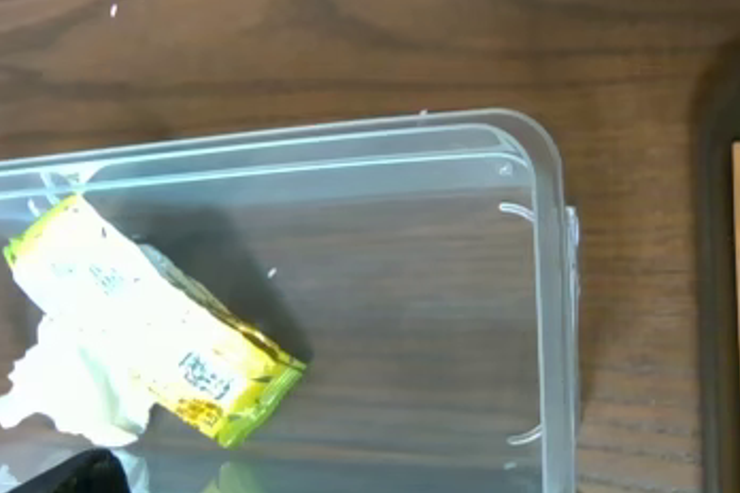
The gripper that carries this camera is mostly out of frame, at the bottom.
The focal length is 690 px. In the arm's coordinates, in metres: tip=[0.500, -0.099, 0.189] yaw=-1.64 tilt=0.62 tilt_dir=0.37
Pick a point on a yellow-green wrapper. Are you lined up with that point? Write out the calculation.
Yellow-green wrapper: pixel (164, 334)
Where the gripper would land if it went straight down: (553, 397)
Error right in the image ≈ -0.175 m
Error up in the image ≈ 0.012 m
Image right, in the arm's axes = (cos(yaw), sin(yaw)) = (cos(-1.64), sin(-1.64)) = (-0.069, -0.998)
Image up, in the arm's axes = (-sin(yaw), cos(yaw)) = (0.998, -0.069)
Move = error right * image right + error up * image up = -0.175 * (-0.069, -0.998) + 0.012 * (0.998, -0.069) = (0.024, 0.174) m
Goal = tip + move = (0.500, -0.099) + (0.024, 0.174) = (0.524, 0.075) m
Distance to move = sqrt(0.024^2 + 0.174^2) = 0.176 m
Lined up (within 0.02 m)? 0.176 >= 0.02, so no
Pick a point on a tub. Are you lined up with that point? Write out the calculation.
Tub: pixel (411, 283)
Where the gripper would land if it went straight down: (553, 397)
Error right in the image ≈ -0.078 m
Error up in the image ≈ 0.035 m
Image right, in the arm's axes = (cos(yaw), sin(yaw)) = (cos(-1.64), sin(-1.64)) = (-0.069, -0.998)
Image up, in the arm's axes = (-sin(yaw), cos(yaw)) = (0.998, -0.069)
Move = error right * image right + error up * image up = -0.078 * (-0.069, -0.998) + 0.035 * (0.998, -0.069) = (0.040, 0.075) m
Goal = tip + move = (0.500, -0.099) + (0.040, 0.075) = (0.540, -0.024) m
Distance to move = sqrt(0.040^2 + 0.075^2) = 0.085 m
Lined up (within 0.02 m)? 0.085 >= 0.02, so no
